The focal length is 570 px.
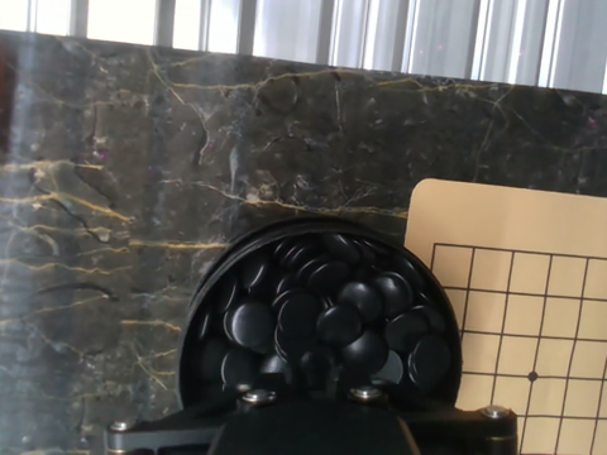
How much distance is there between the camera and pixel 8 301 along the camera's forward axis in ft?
0.944

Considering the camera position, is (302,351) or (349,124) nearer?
(302,351)

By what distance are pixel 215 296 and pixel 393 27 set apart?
16.4 cm

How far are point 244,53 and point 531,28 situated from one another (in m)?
0.154

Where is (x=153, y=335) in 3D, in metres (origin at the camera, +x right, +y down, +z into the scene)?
(-0.077, 0.056, 0.298)

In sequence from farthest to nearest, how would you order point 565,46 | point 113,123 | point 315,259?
1. point 565,46
2. point 113,123
3. point 315,259

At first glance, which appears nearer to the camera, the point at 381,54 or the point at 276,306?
the point at 276,306

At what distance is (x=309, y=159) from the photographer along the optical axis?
295 mm

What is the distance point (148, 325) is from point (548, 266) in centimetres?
21.9

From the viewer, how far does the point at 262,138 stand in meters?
0.291

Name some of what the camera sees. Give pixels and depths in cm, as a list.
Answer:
- round black bowl (319, 321): 26.2 cm
- tan Go board (583, 341): 32.6 cm

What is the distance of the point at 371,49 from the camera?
29.3 cm

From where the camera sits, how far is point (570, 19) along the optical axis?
0.304 metres

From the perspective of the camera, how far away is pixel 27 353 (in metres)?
0.292

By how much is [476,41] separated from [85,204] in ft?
0.712

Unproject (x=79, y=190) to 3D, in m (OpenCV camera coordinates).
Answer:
(-0.110, -0.018, 0.284)

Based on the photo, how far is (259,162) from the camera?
0.957 ft

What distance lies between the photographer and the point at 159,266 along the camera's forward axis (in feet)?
0.962
